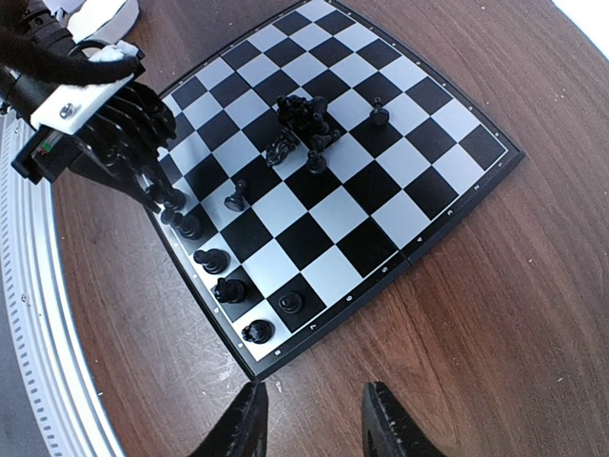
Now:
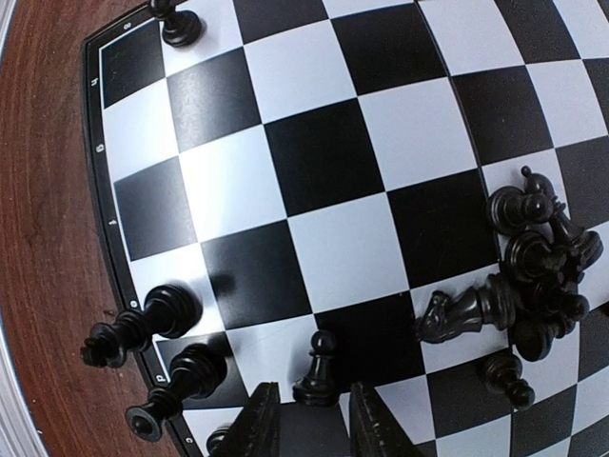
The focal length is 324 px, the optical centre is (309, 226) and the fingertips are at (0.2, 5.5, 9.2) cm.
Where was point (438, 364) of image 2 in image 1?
[286, 174]
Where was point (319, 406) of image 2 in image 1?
[234, 206]
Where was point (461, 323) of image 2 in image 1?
[281, 151]
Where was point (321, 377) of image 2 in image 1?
[237, 196]
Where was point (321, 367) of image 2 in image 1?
[236, 192]
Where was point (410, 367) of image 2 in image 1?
[275, 179]
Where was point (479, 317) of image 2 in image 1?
[287, 146]
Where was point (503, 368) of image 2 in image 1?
[311, 159]
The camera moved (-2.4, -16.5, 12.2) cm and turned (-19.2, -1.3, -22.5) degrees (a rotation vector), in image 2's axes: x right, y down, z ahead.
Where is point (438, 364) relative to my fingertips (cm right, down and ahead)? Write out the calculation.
Match in image 1: (286, 174)
Lens distortion: significant, but it mostly cancels in the depth
With the camera's turn undone = (286, 174) rotated by (19.2, 1.3, 22.5) degrees = (338, 50)
Disparity in y = 50 − 364 = -314 px
Pixels from centre = 50 − 226 = -176 px
Depth = (focal length × move down − pixels from centre × move ahead) / disparity = (324 × (-16.5) − (-176) × 12.2) / (-314) = (-5346 − (-2147.2)) / (-314) = -3198.8 / (-314) = 10.2 cm
Right of the camera ≈ 4.6 cm
Down from the camera ≈ 4.9 cm
Offset = (right, down, depth) − fingertips = (4.6, 4.9, 10.2) − (0.2, 5.5, 9.2) = (4.4, -0.6, 1.0) cm
Between the fingers? maybe
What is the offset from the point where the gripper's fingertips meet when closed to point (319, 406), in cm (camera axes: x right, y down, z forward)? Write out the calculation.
Match in image 1: (234, 206)
Lens distortion: significant, but it mostly cancels in the depth
With the camera's turn undone = (234, 206) rotated by (19.2, 1.3, 22.5) degrees = (272, 64)
Disparity in y = 64 − 406 = -342 px
Pixels from centre = 64 − 226 = -162 px
Depth = (focal length × move down − pixels from centre × move ahead) / disparity = (324 × (-16.5) − (-162) × 12.2) / (-342) = (-5346 − (-1976.4)) / (-342) = -3369.6 / (-342) = 9.9 cm
Right of the camera ≈ 0.3 cm
Down from the camera ≈ 6.1 cm
Offset = (right, down, depth) − fingertips = (0.3, 6.1, 9.9) − (0.2, 5.5, 9.2) = (0.1, 0.6, 0.7) cm
Between the fingers? yes
